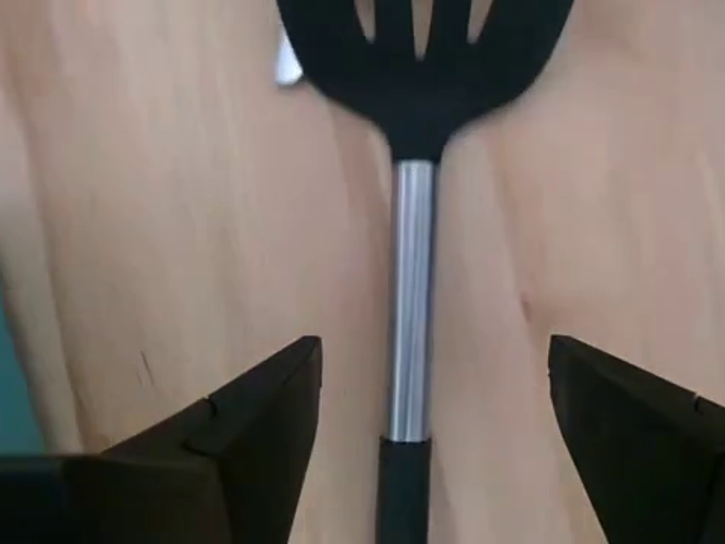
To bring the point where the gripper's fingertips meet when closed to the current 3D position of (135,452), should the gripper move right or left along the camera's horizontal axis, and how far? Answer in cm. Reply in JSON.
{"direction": "left", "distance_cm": 4.6}

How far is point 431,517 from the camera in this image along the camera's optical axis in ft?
0.64

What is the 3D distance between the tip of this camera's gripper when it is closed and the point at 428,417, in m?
0.09

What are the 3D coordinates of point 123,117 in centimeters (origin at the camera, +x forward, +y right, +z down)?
(20.6, -9.7, -6.3)

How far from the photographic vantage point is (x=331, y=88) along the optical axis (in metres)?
0.20

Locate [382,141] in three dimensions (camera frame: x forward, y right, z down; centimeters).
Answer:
(20.3, 0.9, -5.4)

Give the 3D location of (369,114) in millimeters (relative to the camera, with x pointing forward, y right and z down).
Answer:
(199, 3, -64)

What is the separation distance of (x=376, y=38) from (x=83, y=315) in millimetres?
160

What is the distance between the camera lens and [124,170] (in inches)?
8.06

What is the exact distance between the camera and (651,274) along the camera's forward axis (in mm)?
198

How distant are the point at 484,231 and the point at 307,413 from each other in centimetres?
13.1

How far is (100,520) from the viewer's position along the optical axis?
1.58 inches

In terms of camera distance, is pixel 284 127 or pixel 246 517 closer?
pixel 246 517

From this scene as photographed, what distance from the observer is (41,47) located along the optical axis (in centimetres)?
20.8

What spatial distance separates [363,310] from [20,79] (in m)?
0.17

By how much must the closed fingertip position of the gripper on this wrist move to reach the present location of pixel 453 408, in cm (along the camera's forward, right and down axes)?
(8.9, 2.0, 3.6)

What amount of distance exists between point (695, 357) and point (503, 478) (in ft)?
0.31

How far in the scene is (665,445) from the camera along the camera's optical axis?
6.3cm

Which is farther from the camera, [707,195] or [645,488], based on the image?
[707,195]

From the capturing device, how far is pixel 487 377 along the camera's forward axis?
197mm

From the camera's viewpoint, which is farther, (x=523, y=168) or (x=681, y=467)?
(x=523, y=168)

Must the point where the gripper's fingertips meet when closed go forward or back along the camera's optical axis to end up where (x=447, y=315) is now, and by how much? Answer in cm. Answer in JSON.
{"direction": "forward", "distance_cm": 9.1}

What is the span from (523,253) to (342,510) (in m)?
0.13

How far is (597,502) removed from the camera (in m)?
0.08

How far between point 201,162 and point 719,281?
0.730 feet
